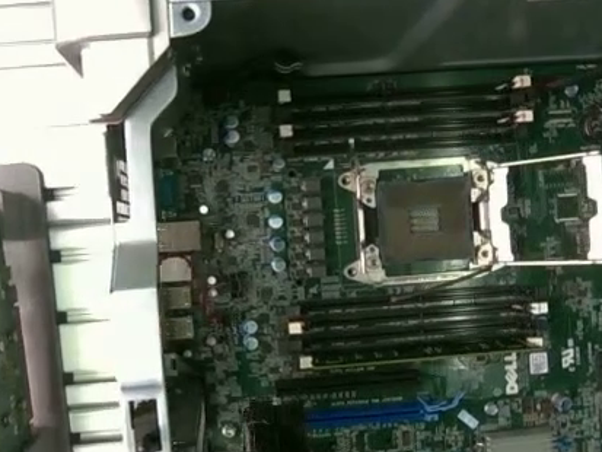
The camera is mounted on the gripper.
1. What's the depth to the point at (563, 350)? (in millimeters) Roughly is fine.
~375 mm
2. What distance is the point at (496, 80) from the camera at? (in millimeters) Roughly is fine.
~369 mm
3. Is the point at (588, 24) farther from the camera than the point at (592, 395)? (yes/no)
no
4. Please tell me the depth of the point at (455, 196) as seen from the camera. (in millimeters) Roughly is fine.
~365 mm
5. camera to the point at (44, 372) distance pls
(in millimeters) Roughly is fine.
~348 mm
